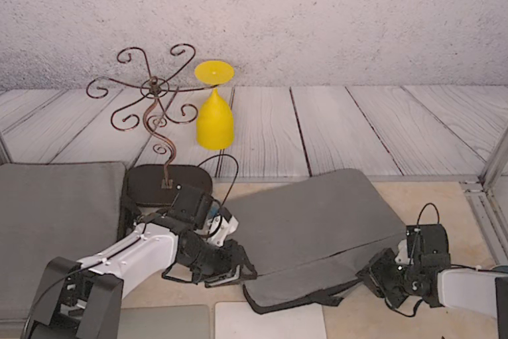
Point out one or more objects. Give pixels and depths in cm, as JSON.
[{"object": "copper wire stand dark base", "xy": [164, 185], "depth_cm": 118.8}]
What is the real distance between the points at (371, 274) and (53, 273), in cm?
58.9
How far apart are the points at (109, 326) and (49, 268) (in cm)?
9.6
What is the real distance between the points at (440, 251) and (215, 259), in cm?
37.5
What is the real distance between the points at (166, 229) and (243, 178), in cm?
57.0
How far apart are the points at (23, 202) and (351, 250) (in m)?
0.712
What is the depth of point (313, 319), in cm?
97.4
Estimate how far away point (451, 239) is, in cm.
112.5
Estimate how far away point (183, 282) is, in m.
0.876
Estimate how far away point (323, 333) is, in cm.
95.6
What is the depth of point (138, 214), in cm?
110.0
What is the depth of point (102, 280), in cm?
57.6
